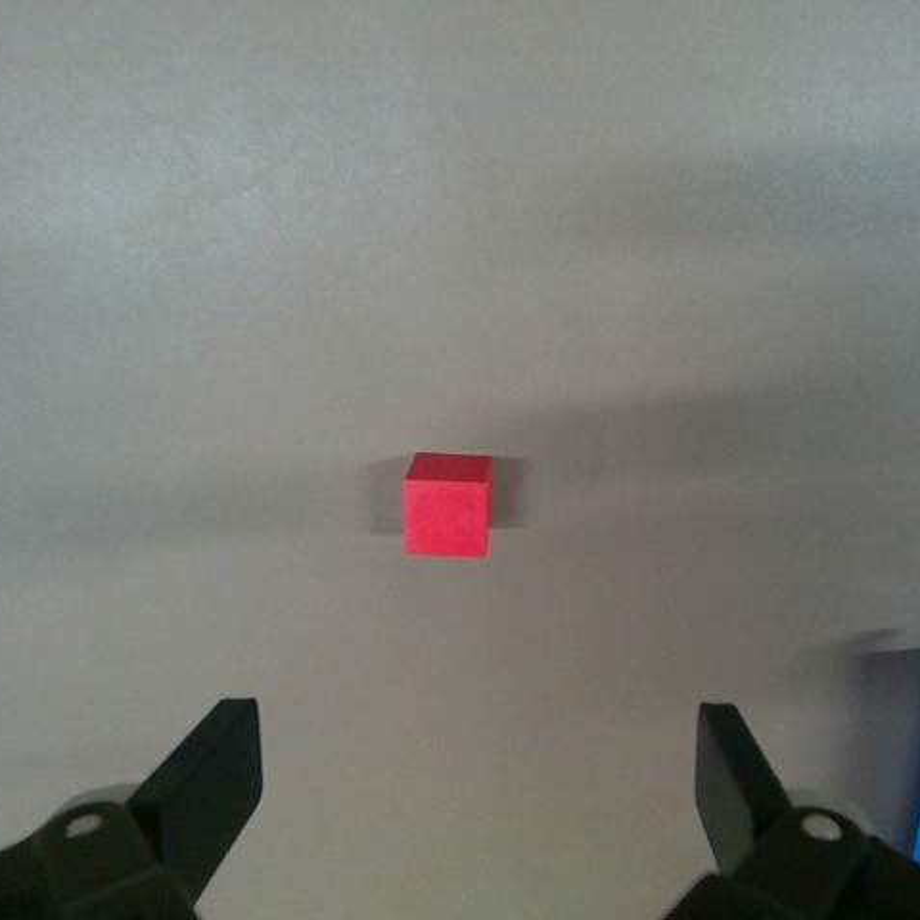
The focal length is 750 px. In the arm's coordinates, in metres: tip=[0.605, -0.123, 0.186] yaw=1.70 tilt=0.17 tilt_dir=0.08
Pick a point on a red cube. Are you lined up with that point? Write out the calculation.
Red cube: at (443, 483)
Going straight down, the gripper lands at: (508, 510)
Gap right in the image: about -0.023 m
Gap up in the image: about 0.022 m
Image right, in the arm's axes = (cos(yaw), sin(yaw)) = (cos(1.70), sin(1.70)) = (-0.129, 0.992)
Image up, in the arm's axes = (-sin(yaw), cos(yaw)) = (-0.992, -0.129)
Move = gap right * image right + gap up * image up = -0.023 * (-0.129, 0.992) + 0.022 * (-0.992, -0.129) = (-0.019, -0.026) m
Goal = tip + move = (0.605, -0.123) + (-0.019, -0.026) = (0.586, -0.149) m
Distance to move = sqrt((-0.019)^2 + (-0.026)^2) = 0.032 m
Lined up (within 0.02 m)? 0.032 >= 0.02, so no
